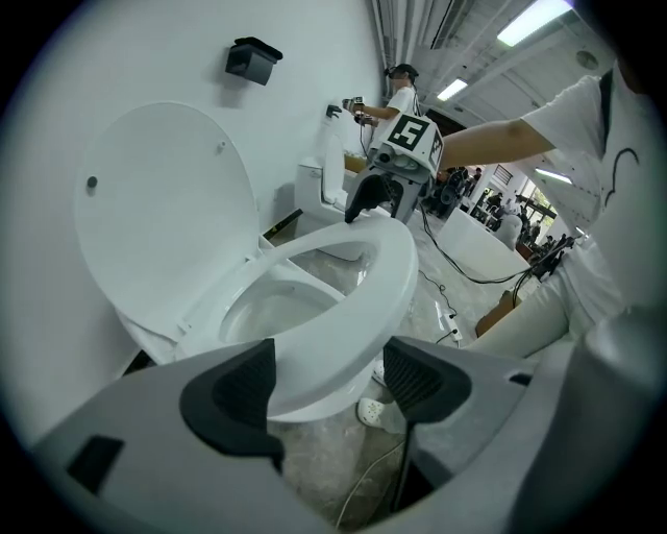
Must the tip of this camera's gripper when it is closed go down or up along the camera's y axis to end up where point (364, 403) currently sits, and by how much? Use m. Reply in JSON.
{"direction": "down", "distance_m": 0.519}

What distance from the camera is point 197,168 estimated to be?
0.214 metres

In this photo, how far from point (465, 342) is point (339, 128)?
101.43 inches

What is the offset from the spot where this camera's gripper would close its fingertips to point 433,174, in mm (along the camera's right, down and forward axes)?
(149, -192, 92)

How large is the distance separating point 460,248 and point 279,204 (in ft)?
8.520

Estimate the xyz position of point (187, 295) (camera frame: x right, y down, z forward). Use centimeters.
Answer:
(-29.1, 6.5, 24.5)

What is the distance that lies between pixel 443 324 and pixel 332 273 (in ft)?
3.323

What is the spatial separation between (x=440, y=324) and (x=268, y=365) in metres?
1.440

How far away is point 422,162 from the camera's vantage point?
181mm

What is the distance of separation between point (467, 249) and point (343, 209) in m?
2.314

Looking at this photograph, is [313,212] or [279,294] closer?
[279,294]

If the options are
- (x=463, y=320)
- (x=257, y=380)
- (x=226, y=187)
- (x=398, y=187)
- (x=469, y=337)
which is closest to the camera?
(x=257, y=380)

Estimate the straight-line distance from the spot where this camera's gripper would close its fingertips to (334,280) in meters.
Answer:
0.986

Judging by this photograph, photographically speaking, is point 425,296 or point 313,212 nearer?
point 313,212

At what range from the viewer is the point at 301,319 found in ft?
1.656

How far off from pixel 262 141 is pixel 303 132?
49.9 centimetres

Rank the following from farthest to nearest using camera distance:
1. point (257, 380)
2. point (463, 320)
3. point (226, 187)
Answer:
point (463, 320)
point (226, 187)
point (257, 380)

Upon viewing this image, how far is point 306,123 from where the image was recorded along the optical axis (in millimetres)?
964

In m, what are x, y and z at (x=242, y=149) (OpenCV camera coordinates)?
(-0.427, -0.540, 0.590)

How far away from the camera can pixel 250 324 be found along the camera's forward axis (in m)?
0.421

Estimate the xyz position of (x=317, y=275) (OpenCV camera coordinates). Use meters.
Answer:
(-0.104, 0.087, 1.078)

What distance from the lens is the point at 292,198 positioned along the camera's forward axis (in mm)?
1311

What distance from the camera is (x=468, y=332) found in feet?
3.556

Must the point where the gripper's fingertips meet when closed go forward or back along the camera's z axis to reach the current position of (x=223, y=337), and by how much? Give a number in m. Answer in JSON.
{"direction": "forward", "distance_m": 0.169}

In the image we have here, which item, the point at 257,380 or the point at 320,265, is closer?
the point at 257,380

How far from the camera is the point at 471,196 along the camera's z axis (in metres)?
3.948

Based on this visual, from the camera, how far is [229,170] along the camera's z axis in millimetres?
283
